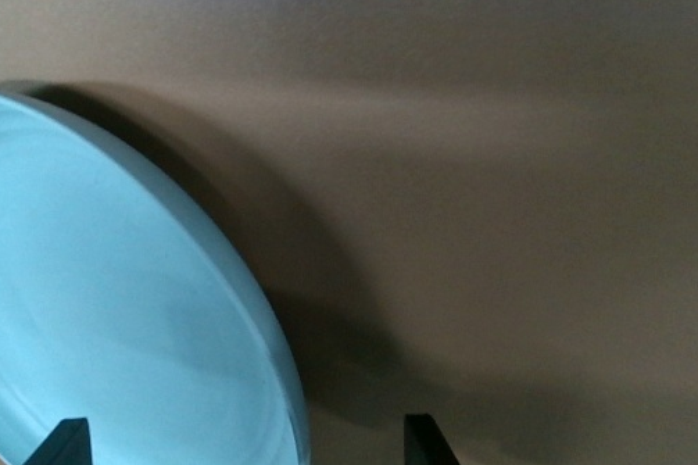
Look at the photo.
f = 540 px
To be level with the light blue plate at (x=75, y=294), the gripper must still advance 5.1 centimeters.
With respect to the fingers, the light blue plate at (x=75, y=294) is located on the left.
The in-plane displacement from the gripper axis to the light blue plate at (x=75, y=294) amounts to 7.1 centimeters to the left and 2.7 centimeters up.
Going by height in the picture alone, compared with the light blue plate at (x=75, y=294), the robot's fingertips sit lower.
